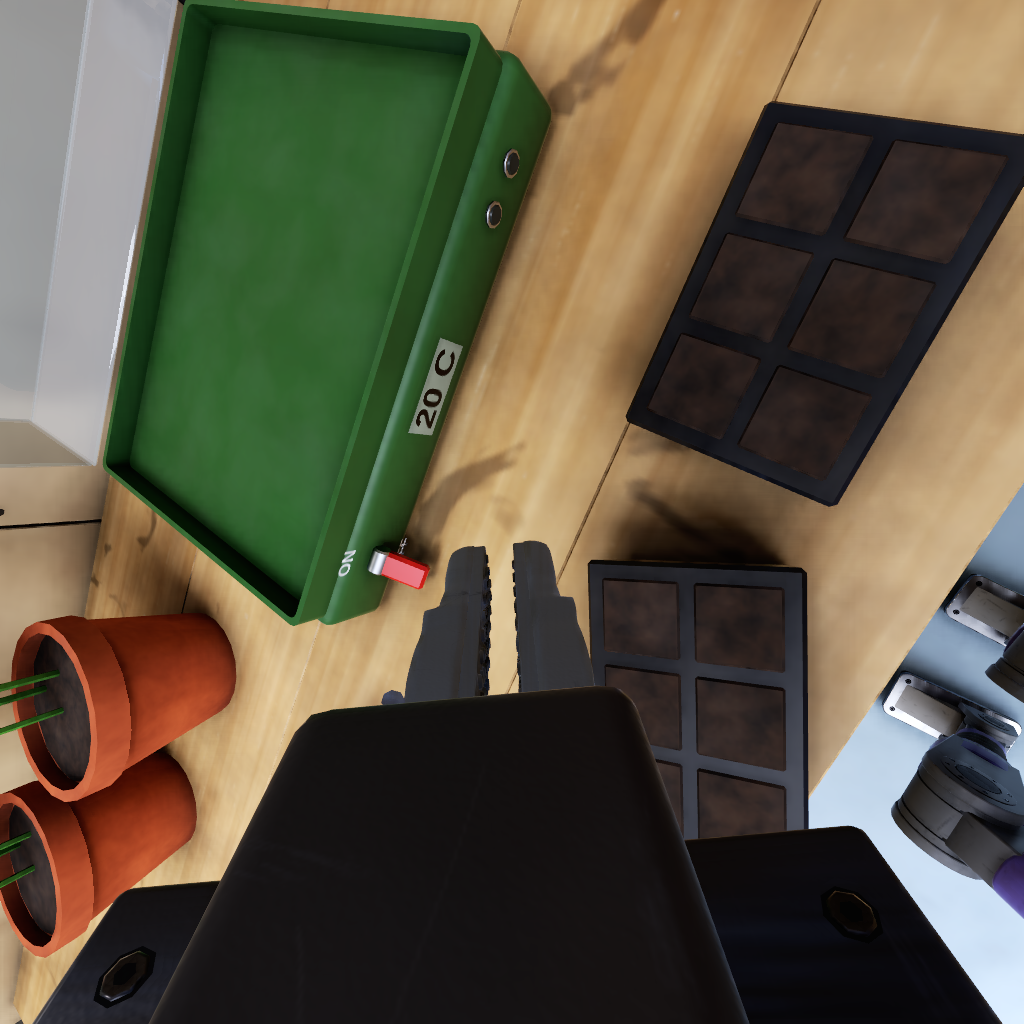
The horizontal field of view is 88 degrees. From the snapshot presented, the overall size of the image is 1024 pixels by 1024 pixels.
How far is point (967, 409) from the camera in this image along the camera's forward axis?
0.694 ft

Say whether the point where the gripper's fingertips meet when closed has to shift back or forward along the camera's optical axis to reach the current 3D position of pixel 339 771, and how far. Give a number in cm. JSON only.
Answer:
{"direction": "back", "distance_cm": 12.6}

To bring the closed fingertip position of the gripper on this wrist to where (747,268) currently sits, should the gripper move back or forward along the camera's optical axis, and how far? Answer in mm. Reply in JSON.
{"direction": "forward", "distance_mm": 36}

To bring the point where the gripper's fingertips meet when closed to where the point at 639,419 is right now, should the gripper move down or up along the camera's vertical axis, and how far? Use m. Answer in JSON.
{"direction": "up", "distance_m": 0.058}

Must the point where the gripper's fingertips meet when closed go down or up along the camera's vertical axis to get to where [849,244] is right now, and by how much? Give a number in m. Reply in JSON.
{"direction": "up", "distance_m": 0.114}

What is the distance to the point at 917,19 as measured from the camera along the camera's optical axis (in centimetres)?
21.1

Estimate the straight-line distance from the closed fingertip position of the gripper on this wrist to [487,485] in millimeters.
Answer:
156

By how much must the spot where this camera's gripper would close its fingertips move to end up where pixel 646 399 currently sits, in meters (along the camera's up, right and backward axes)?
(0.066, 0.061, -0.059)

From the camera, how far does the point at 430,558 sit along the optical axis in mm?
343

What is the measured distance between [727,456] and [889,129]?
4.79 inches

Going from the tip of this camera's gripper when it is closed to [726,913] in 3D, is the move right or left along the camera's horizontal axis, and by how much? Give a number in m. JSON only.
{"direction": "right", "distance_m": 0.023}

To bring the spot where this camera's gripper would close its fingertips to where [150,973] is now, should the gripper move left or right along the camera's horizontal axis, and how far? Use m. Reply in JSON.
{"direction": "left", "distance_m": 0.030}

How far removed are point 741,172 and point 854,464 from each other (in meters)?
0.120

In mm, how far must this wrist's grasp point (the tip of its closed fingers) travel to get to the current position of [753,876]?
120

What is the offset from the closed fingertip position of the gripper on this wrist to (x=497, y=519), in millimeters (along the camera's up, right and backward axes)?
(13, -5, -150)

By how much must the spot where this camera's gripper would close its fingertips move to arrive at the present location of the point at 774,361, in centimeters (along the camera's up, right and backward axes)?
(7.6, 10.4, -3.5)

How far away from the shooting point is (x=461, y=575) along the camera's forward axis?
0.476 feet

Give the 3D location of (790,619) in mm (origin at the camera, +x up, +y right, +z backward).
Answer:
(-42, 109, -206)

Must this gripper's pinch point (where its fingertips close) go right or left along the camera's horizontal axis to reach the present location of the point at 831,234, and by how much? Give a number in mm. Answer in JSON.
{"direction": "right", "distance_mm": 119}

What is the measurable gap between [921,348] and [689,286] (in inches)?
3.33
